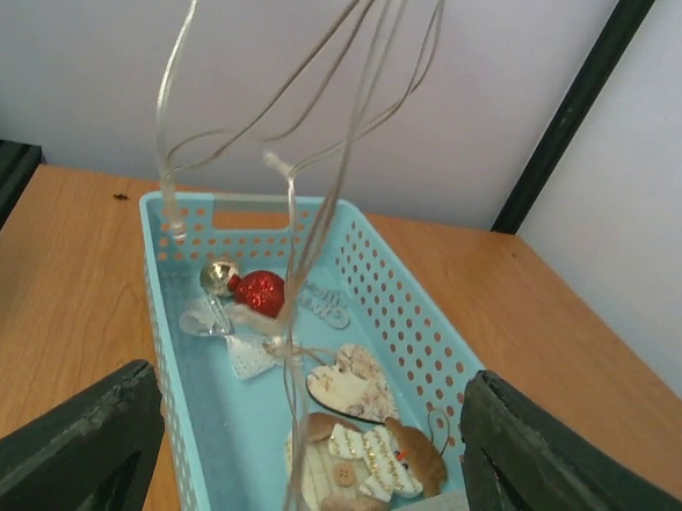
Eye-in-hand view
Prompt: So is the red bauble left of the fingers, or right of them?
Response: left

Prompt: How far must I push the gripper forward so the fingertips line up with the red bauble? Use cm. Number only.
Response: 24.8

